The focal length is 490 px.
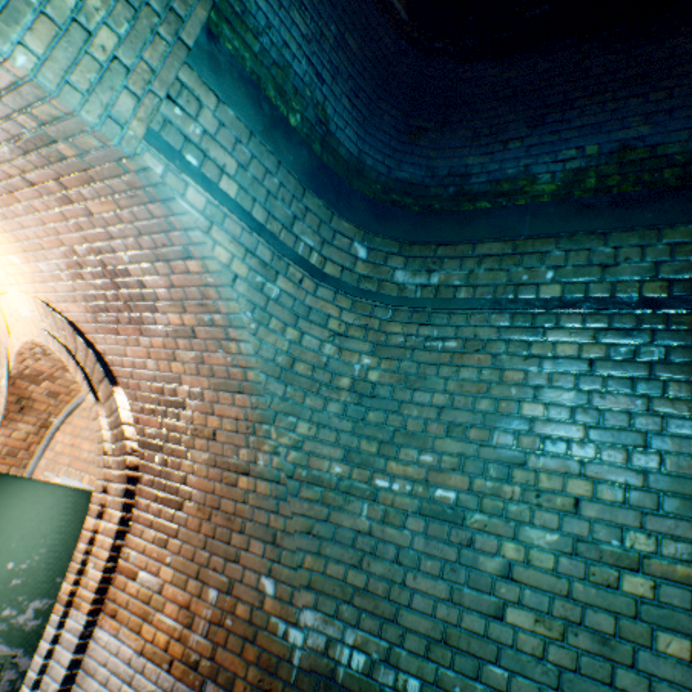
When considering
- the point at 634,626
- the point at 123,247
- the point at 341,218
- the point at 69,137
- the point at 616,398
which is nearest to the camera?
the point at 634,626

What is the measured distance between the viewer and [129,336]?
3.87m

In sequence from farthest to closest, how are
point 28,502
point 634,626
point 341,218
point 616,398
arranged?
point 28,502
point 341,218
point 616,398
point 634,626

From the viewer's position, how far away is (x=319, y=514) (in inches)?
122

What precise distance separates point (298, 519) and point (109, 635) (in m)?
1.86

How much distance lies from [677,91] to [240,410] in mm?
3535

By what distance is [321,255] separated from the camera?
11.4ft

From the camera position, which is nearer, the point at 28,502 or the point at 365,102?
the point at 365,102

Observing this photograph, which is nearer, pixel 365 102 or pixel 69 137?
pixel 69 137

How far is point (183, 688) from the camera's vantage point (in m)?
3.25

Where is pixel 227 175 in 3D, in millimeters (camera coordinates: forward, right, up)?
(2849, -670, 988)

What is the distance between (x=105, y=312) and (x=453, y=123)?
315 cm

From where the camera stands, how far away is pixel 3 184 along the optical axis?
2.99 metres

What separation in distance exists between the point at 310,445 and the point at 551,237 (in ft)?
6.77

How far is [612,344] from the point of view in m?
2.59

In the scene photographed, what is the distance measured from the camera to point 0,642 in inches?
162

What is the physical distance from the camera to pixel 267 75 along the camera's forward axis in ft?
9.99

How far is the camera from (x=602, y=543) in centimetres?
228

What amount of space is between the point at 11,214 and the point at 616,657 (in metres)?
4.44

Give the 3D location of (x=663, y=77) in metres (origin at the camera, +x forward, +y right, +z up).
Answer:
(3.05, 2.13, 1.80)

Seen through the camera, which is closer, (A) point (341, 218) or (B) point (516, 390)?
(B) point (516, 390)

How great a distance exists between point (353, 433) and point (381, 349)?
1.99 feet

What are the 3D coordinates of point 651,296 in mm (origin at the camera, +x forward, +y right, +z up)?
(2555, 1674, 271)
